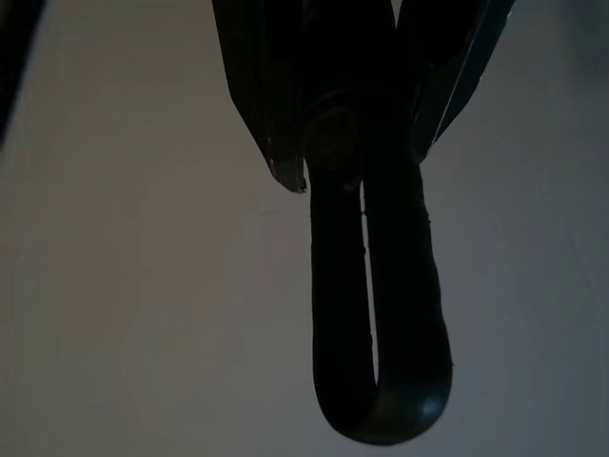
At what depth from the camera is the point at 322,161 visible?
0.069m

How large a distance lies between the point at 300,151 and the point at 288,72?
0.053ft

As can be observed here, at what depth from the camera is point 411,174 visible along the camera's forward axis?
0.063 meters

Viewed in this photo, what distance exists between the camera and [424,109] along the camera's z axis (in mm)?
73

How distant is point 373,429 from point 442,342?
18 mm

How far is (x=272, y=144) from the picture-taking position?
0.251 feet

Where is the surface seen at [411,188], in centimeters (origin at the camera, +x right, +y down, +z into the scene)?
(1.7, -0.6, 6.2)

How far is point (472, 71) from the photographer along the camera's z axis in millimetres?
66

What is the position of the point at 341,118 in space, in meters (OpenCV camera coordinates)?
(0.006, -0.018, 0.067)

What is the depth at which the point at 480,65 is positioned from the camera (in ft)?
0.214

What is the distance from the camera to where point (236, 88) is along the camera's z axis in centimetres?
6.8

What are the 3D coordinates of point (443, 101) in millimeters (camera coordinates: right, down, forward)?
(26, -23, 71)

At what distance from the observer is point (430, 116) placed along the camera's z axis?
0.243 ft

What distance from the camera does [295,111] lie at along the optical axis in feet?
0.231
